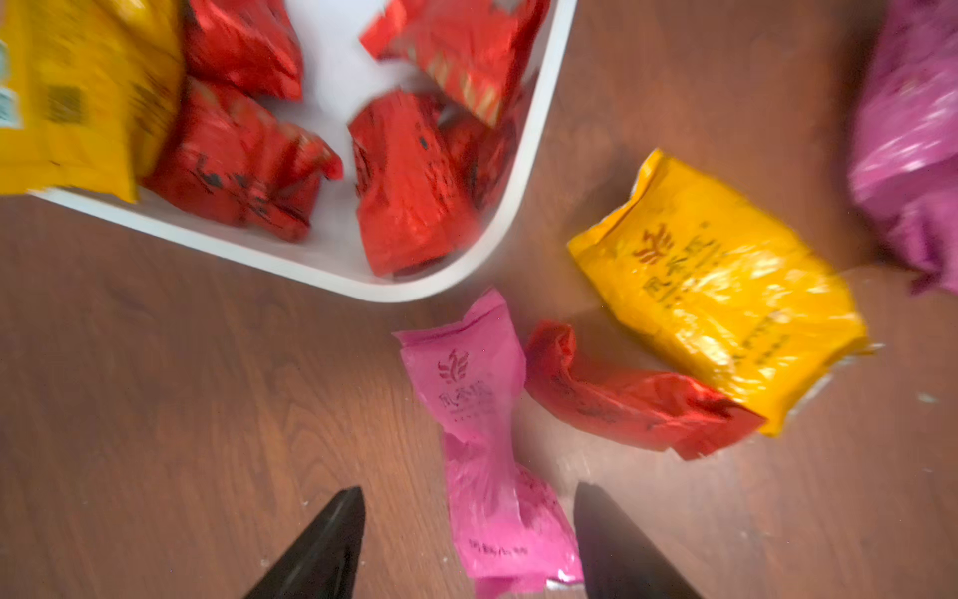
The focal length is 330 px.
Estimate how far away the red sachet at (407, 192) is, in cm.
14.5
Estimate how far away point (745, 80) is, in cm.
16.0
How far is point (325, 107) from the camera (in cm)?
19.0
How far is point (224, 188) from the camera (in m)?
0.158
